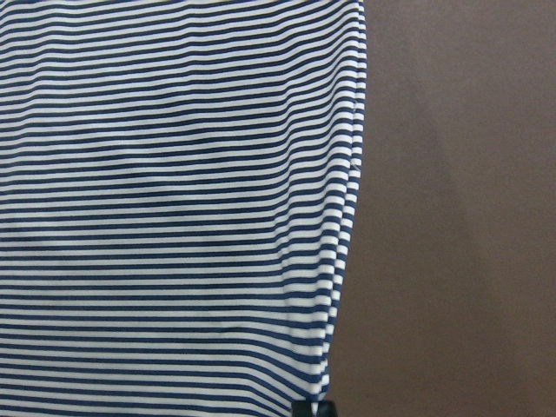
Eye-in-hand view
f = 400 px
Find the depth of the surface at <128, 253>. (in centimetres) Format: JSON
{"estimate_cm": 22.4}
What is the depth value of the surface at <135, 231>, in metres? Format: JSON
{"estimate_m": 0.225}
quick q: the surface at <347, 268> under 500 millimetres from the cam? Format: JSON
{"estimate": true}
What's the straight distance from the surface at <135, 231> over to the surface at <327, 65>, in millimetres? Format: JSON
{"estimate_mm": 140}
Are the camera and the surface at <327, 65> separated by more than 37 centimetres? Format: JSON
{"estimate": false}
